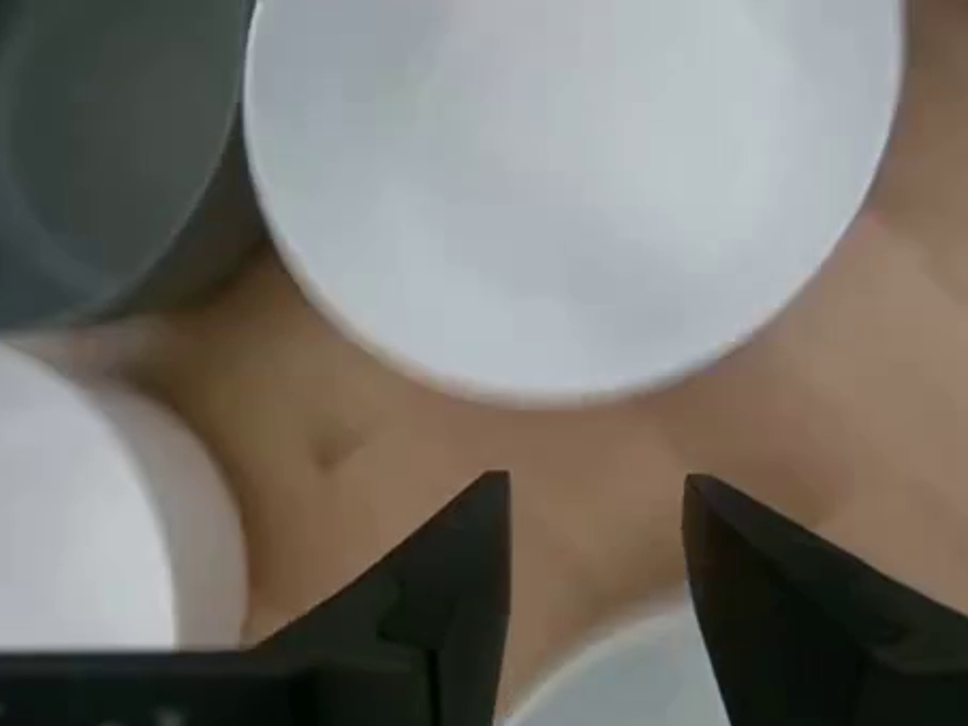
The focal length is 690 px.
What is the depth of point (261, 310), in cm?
24.4
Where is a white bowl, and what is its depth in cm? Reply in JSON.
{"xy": [563, 174], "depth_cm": 22.1}
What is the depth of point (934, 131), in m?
0.205
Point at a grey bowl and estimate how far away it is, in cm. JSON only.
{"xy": [60, 206], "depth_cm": 25.7}
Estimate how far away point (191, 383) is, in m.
0.249
